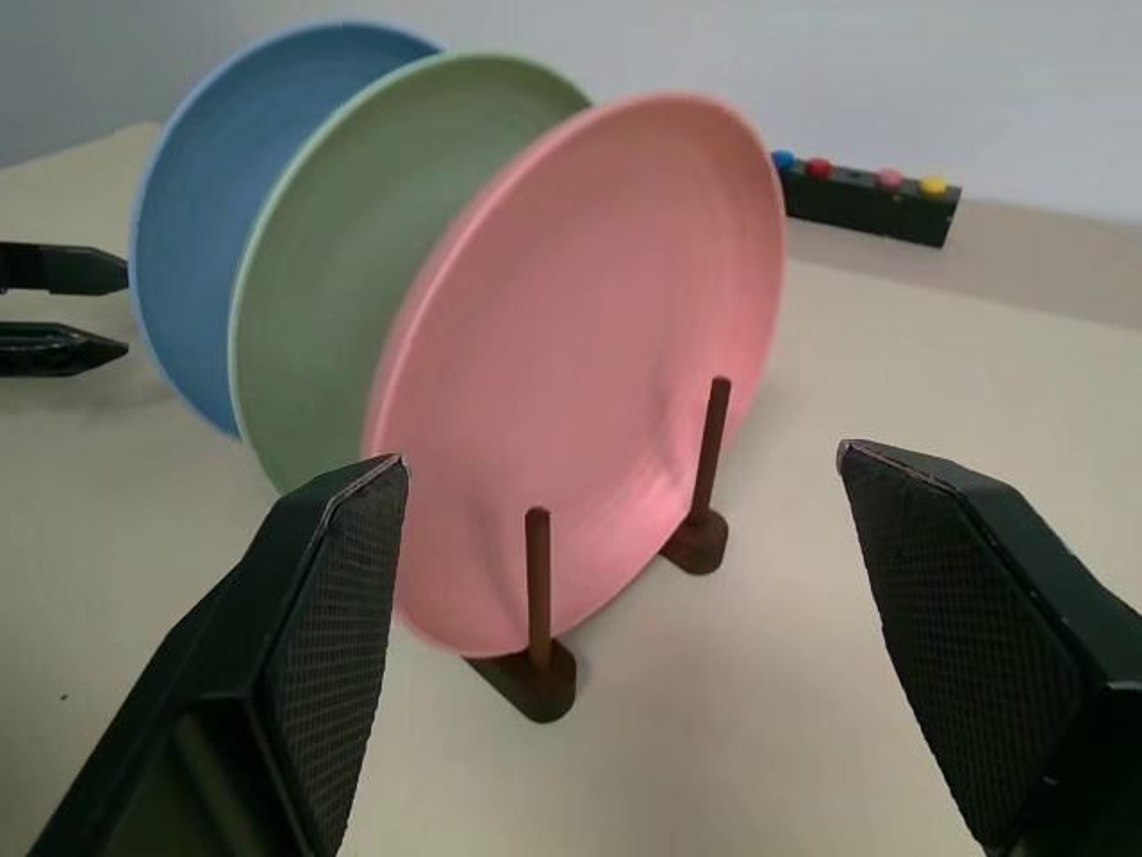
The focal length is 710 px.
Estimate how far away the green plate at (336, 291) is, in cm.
22.0
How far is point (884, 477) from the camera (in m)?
0.090
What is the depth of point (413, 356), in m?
0.164
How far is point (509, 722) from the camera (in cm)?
25.4
